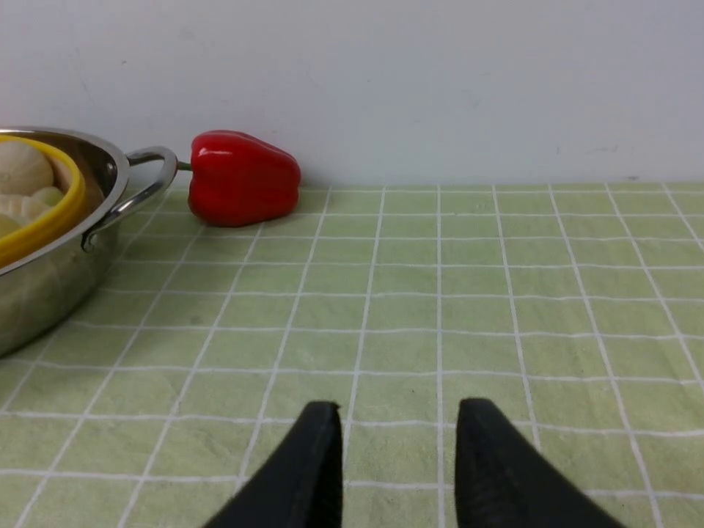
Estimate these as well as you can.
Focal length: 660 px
The spot at pixel column 147, row 86 appears at a camera distance of 53.4 cm.
The distance from the spot at pixel column 203, row 141 to the spot at pixel column 147, row 86 is 8.9 cm.
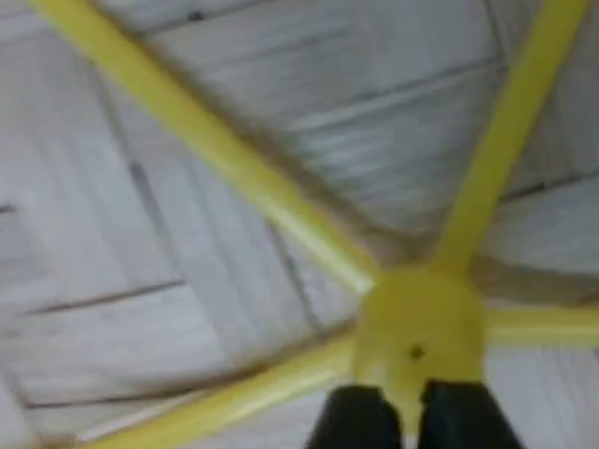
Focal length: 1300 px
The spot at pixel column 523, row 364 appears at a camera distance of 16.2 cm.
The distance from the spot at pixel column 105, row 115 to the spot at pixel column 271, row 431 is 4.9 cm.
